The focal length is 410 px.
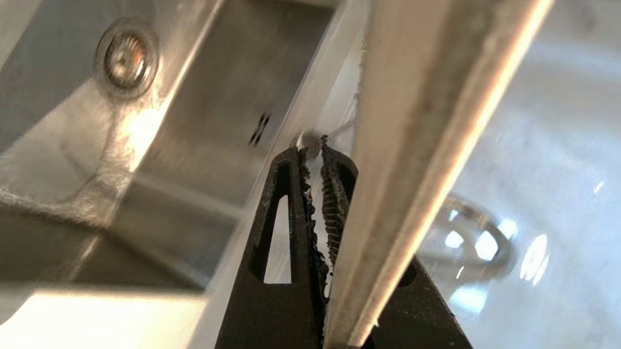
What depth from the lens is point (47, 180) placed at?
488 millimetres

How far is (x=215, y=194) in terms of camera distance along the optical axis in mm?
600

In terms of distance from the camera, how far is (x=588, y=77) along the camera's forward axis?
25.49 inches

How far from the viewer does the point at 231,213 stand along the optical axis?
0.589 metres

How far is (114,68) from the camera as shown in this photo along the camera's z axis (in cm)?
53.2

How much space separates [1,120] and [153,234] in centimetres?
25.8

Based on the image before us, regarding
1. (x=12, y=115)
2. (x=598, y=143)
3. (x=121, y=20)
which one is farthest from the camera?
(x=598, y=143)

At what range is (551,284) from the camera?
57.5 centimetres

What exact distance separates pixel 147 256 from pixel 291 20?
0.436 m

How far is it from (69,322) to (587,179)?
67.0 centimetres

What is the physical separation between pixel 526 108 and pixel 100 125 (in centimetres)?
64.1

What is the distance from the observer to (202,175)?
60.9 centimetres

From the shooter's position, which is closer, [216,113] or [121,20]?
[121,20]

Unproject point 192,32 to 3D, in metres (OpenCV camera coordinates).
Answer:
(-0.194, -0.234, 0.645)

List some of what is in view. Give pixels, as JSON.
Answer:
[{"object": "tool itself", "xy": [310, 140]}]

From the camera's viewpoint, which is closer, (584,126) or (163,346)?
(163,346)

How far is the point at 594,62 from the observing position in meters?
0.653

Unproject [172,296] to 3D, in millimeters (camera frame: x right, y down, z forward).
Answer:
(-163, 144, 461)
